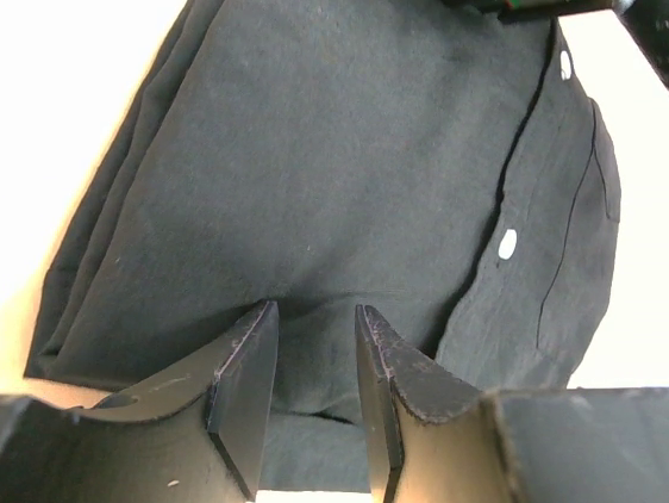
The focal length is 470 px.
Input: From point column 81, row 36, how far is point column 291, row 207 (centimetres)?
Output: ~6.3 centimeters
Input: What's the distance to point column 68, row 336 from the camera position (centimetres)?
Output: ~10.6 centimeters
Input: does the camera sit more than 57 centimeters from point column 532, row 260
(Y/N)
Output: N
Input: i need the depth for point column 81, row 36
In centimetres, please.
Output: ~10.5 centimeters
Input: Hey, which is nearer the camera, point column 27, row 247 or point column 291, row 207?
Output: point column 27, row 247
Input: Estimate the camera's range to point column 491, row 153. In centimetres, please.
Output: ~19.3 centimeters
